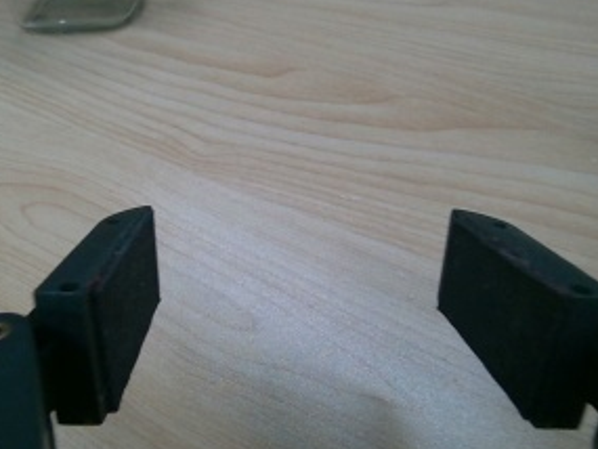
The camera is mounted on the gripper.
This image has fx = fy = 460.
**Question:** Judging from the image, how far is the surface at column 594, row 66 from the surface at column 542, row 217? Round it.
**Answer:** 11 cm.

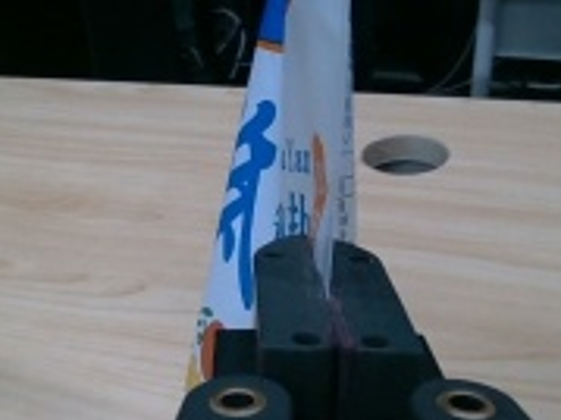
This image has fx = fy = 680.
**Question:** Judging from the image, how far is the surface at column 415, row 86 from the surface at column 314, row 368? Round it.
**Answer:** 177 cm.

